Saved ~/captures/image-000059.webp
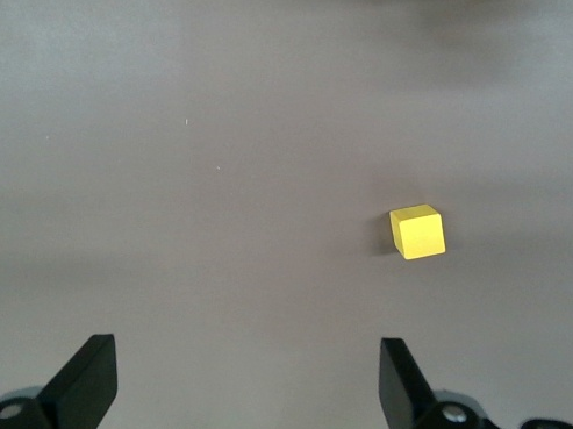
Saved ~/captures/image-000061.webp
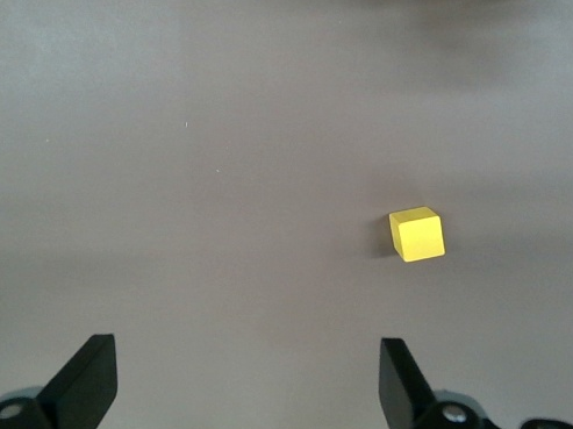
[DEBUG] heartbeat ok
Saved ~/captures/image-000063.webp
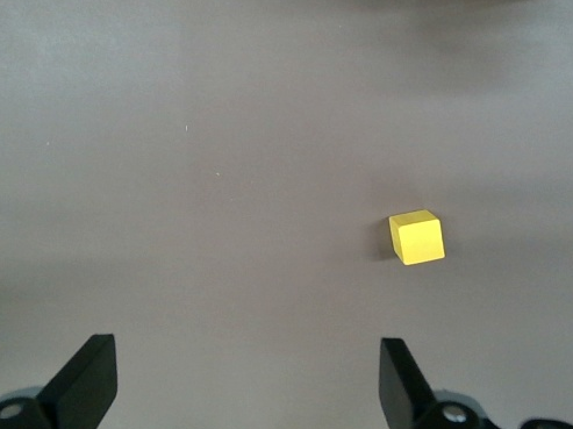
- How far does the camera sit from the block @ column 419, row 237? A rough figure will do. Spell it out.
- fifty-three centimetres
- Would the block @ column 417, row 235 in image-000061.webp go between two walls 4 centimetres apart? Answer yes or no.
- no
